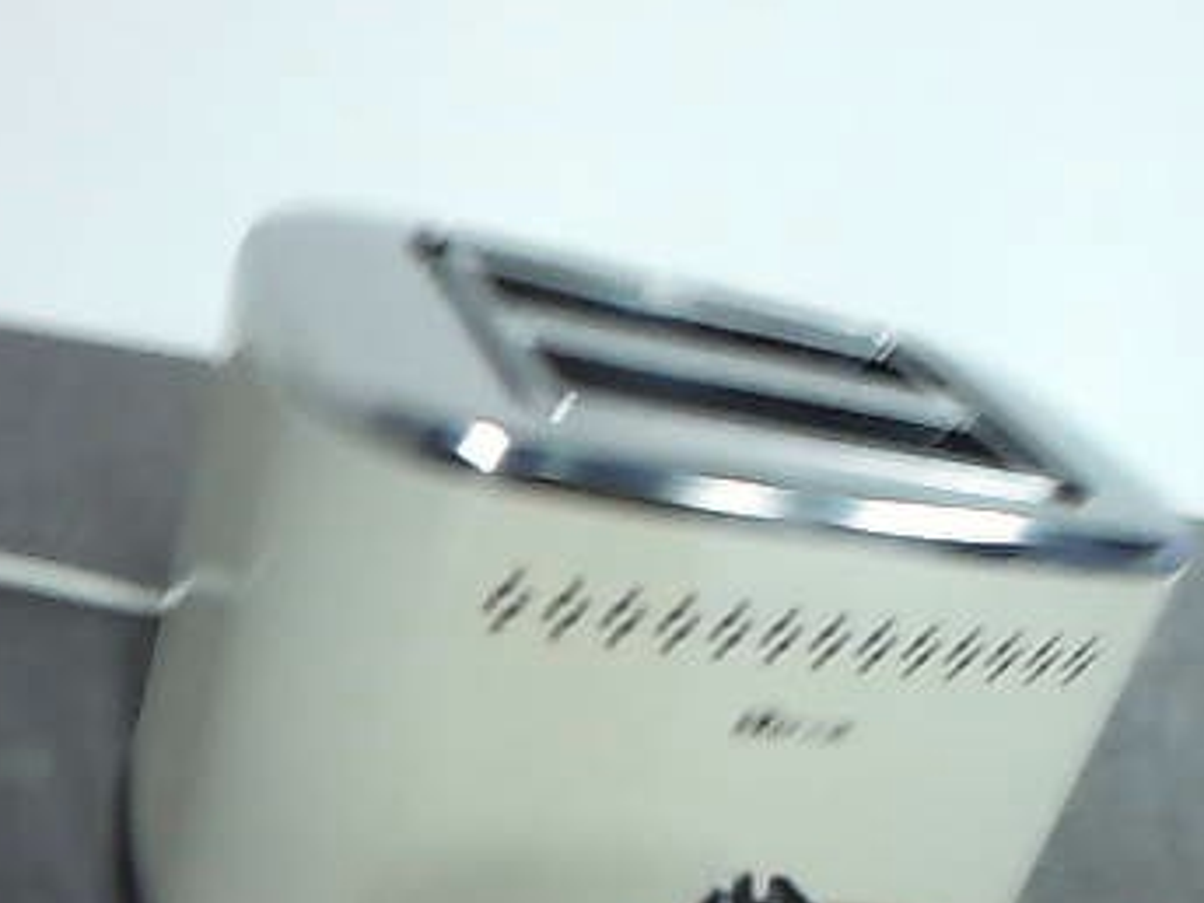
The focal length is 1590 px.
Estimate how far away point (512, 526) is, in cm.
32.6
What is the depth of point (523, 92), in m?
0.80
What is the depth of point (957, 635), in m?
0.39
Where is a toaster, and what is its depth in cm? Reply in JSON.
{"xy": [614, 589], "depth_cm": 34.1}
